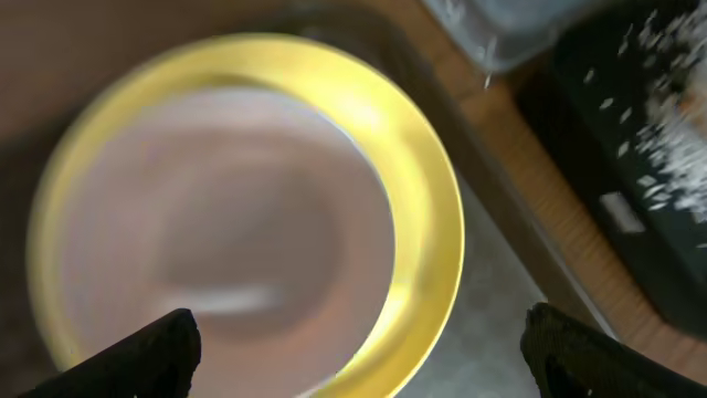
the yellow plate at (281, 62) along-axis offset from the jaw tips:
12cm
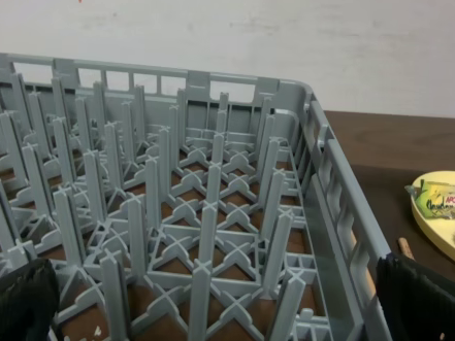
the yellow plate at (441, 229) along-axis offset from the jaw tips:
21cm
